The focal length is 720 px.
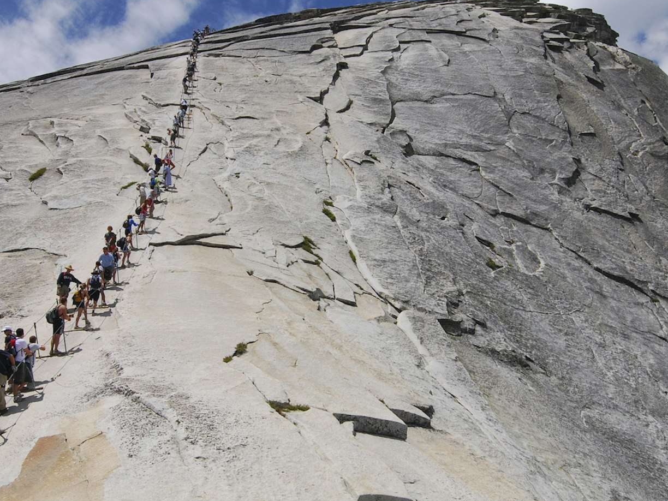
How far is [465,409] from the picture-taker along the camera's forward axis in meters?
17.8

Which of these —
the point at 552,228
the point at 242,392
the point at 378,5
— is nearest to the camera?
the point at 242,392

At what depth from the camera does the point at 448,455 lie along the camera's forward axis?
14708 mm

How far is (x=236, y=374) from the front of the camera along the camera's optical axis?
14.4 meters

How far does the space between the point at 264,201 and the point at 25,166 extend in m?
11.2

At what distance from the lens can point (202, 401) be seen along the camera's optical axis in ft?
42.9

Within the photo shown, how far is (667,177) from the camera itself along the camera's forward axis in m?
39.4

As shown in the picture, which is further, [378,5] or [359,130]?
[378,5]

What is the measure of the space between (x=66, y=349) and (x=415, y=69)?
34.0 m

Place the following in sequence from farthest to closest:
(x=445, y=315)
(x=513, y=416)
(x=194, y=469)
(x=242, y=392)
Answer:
1. (x=445, y=315)
2. (x=513, y=416)
3. (x=242, y=392)
4. (x=194, y=469)

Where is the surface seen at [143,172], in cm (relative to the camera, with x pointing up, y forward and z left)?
(327, 3017, 803)

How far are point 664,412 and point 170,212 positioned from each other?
59.5ft

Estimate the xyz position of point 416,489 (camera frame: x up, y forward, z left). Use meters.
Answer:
(-4.23, 12.56, -1.46)

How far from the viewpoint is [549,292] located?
2757 cm

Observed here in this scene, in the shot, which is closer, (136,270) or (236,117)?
(136,270)

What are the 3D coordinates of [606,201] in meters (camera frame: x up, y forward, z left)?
(2.40, 36.12, -13.50)

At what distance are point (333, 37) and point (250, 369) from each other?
137 ft

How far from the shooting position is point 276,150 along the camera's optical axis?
33.5 metres

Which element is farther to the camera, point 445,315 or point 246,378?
point 445,315

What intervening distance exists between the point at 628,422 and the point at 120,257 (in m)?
16.4

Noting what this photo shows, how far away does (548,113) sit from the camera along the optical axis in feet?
138

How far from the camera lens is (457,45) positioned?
49.2 meters

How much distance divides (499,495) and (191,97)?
108ft
